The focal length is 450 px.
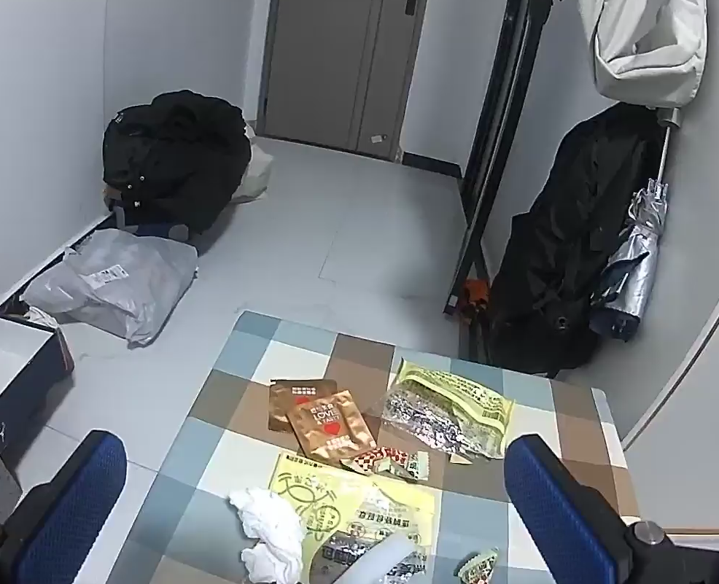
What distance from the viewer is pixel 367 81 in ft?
7.876

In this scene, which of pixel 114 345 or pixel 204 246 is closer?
pixel 114 345

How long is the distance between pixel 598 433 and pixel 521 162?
999 mm

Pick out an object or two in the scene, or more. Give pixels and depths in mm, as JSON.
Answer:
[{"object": "checked cloth", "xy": [546, 398], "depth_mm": 473}, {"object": "coat", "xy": [569, 253], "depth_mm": 608}]

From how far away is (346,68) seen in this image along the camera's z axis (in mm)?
2375

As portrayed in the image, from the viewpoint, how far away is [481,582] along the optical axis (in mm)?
269

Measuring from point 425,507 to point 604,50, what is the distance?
0.579m

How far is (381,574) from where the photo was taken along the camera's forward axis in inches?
10.90

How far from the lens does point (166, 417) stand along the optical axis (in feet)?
2.775

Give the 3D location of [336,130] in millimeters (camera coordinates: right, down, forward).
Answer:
(-123, -973, 2590)

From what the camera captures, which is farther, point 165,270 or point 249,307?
point 249,307

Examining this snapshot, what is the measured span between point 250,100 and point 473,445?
2565 mm

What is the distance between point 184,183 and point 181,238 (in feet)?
1.047

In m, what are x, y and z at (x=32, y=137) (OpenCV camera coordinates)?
(-0.811, -0.408, 0.865)

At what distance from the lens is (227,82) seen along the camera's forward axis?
83.22 inches

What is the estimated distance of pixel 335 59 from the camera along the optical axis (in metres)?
2.349

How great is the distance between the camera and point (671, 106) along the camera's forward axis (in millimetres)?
464

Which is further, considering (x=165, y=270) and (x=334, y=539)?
(x=165, y=270)
